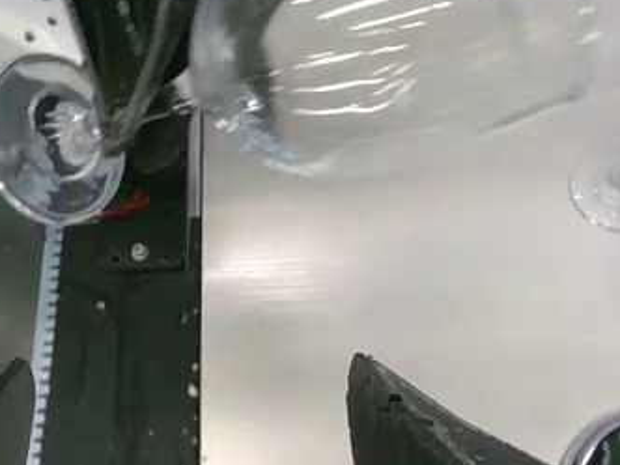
Q: Which is farther out, the point at (443, 165) or the point at (305, 421)?
A: the point at (305, 421)
B: the point at (443, 165)
A: B
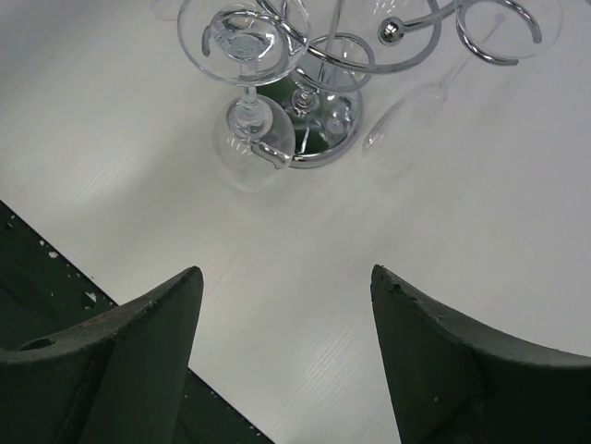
Q: Which is farther out, the point at (276, 42) or the point at (522, 211)?
A: the point at (522, 211)
B: the point at (276, 42)
A: A
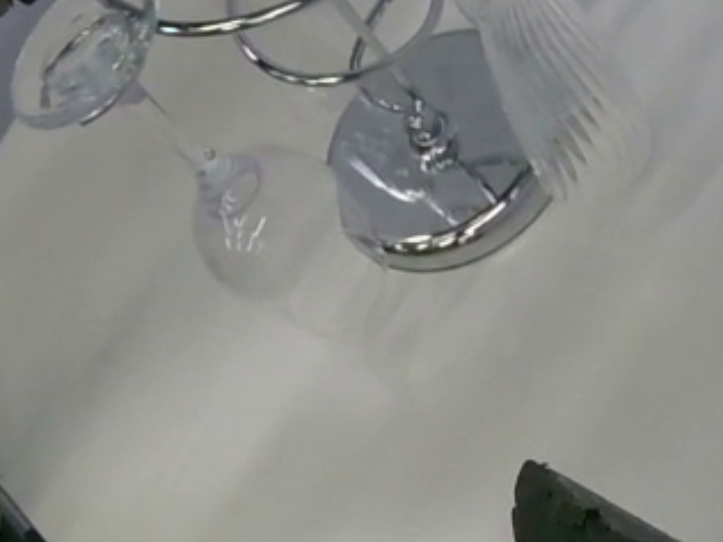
Q: Which is farther out, the point at (60, 92) or the point at (545, 261)?
A: the point at (545, 261)
B: the point at (60, 92)
A: A
